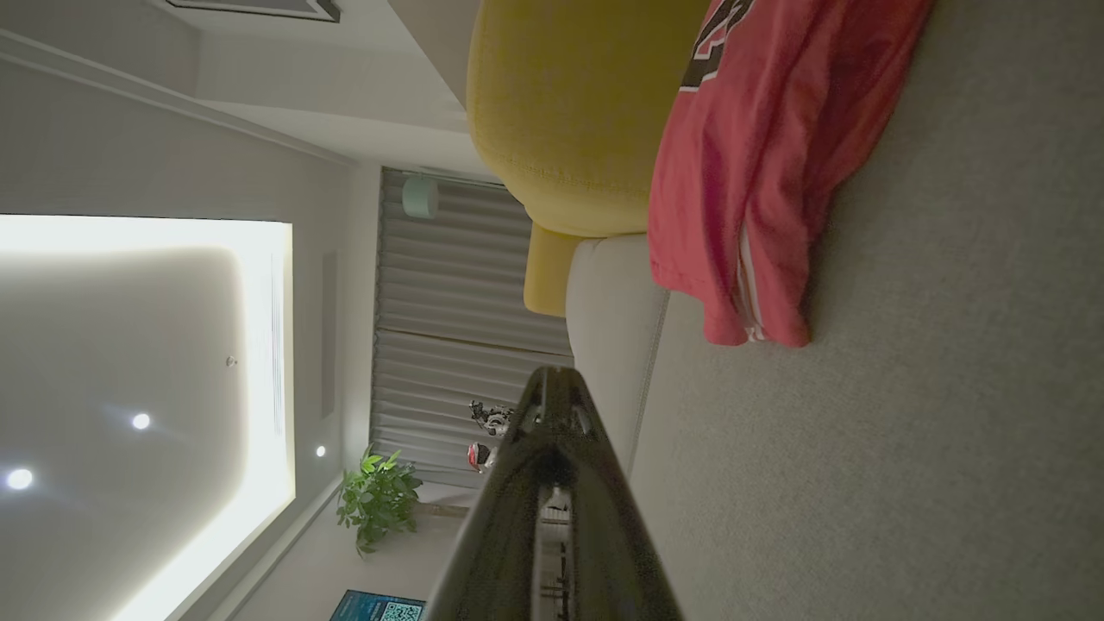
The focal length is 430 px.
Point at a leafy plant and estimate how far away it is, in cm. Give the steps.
Position in the image: (377, 488)
Endpoints: (340, 497), (413, 506)
Apparent size = sqrt((413 - 340)**2 + (506 - 497)**2) = 74 px
Physical size ~ 56.9 cm
Depth = focal length * physical size / apparent size = 430 * 56.9 / 74 = 330.6 cm
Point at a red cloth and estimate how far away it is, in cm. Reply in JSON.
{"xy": [799, 65], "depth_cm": 17.1}
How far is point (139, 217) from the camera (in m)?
1.94
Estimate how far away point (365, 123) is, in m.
1.91
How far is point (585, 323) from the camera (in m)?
1.44
